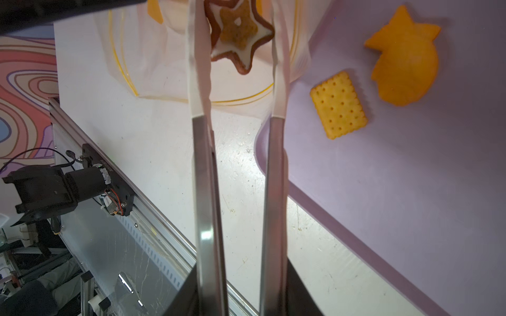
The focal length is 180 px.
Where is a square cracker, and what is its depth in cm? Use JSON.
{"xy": [339, 105], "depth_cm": 15.9}
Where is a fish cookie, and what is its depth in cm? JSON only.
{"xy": [405, 63], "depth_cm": 12.9}
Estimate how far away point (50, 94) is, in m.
0.49
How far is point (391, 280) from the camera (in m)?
0.17
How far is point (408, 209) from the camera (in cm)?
15.7
